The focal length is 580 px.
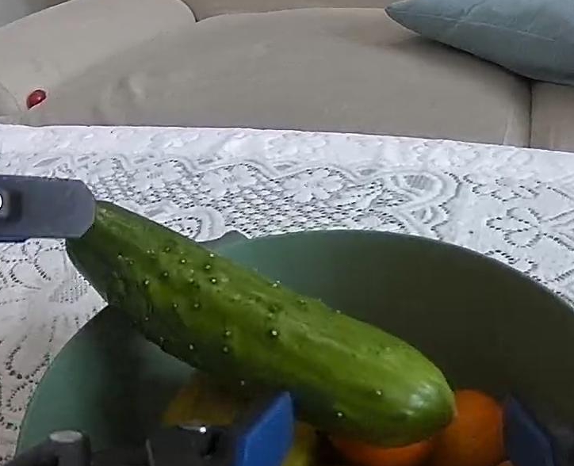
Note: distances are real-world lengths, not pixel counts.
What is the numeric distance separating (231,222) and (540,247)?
22.1 cm

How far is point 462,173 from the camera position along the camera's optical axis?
473 mm

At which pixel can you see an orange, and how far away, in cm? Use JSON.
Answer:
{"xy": [472, 425], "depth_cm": 19.3}

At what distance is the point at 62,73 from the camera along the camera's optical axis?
3.185ft

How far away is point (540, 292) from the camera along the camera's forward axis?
0.204 m

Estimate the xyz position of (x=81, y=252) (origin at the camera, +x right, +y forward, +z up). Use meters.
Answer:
(-0.076, 0.210, -0.006)

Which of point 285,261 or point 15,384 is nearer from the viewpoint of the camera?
point 285,261

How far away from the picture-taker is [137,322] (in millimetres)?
187

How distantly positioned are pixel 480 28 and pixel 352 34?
227 mm

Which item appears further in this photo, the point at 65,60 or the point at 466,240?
the point at 65,60

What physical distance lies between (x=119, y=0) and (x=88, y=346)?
1188 mm

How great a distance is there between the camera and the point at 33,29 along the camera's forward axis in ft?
3.379

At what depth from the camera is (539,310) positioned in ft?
0.670

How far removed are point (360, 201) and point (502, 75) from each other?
385mm

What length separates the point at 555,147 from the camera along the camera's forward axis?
55.7 centimetres

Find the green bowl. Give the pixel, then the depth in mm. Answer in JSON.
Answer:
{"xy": [537, 311], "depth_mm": 205}

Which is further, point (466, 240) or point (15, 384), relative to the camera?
point (466, 240)

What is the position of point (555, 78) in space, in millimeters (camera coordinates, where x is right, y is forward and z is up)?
(321, 659, 194)

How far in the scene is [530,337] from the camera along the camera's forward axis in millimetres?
208
